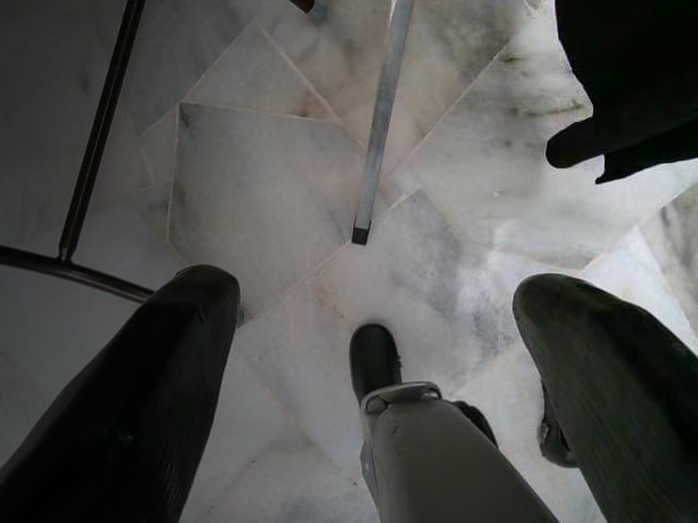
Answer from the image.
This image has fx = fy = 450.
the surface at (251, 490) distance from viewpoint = 63.3 centimeters.
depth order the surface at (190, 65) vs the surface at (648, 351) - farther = The surface at (190, 65).
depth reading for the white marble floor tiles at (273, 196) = 64.3 centimeters.
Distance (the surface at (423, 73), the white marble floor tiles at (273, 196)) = 28.5 centimeters.
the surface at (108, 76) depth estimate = 51.4 centimeters.
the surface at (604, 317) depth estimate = 7.5 centimeters.
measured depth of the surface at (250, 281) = 63.9 centimeters.
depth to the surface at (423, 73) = 65.1 centimeters.
